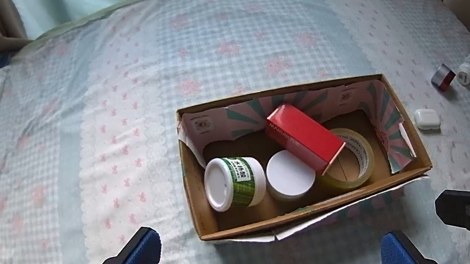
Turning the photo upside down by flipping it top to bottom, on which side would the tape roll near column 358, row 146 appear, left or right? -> Right
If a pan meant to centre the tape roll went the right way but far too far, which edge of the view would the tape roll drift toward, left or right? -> Left
